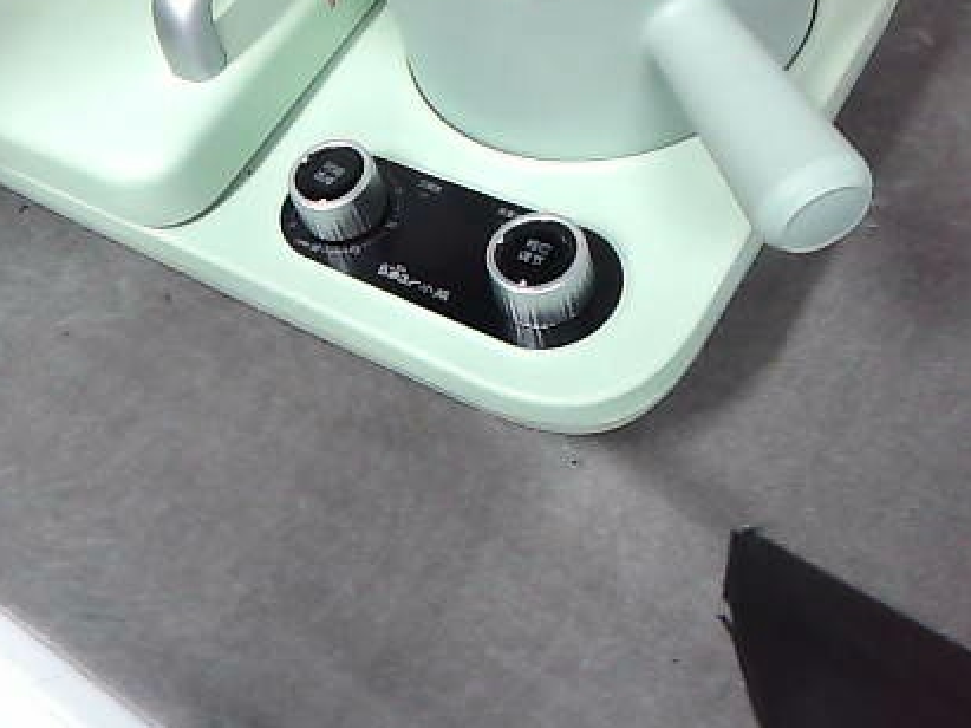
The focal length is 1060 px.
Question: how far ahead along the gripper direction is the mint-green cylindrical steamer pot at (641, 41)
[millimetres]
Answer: 235

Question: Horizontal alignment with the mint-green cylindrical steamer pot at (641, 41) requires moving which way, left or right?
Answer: right

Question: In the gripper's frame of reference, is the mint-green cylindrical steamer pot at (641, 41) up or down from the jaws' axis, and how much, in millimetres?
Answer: up by 32

